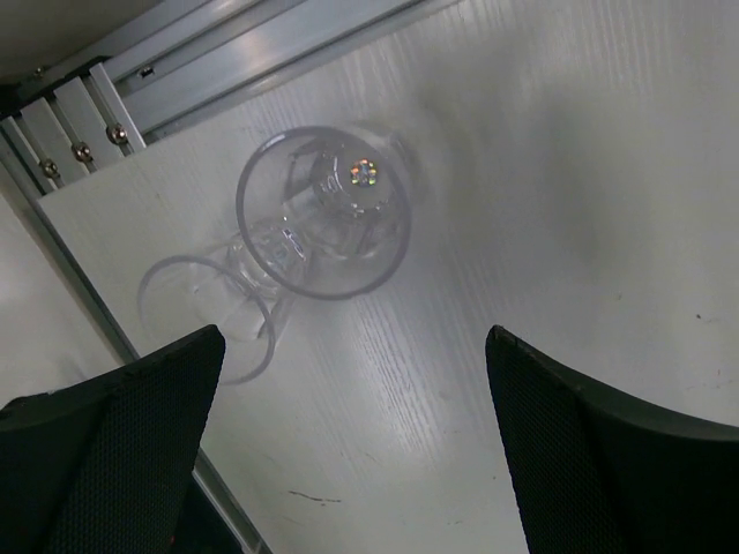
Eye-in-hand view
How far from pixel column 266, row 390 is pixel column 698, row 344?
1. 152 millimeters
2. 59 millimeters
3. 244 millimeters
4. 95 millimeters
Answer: 3
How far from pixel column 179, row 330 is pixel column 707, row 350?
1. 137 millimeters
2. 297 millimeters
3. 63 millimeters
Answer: 2
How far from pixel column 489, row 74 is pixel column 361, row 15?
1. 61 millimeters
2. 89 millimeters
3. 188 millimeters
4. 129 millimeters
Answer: 1
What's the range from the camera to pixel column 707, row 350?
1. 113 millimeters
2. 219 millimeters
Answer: 2
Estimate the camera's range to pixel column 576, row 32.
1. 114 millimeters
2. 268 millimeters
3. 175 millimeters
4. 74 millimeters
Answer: 3
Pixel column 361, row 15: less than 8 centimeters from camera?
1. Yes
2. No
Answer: 2
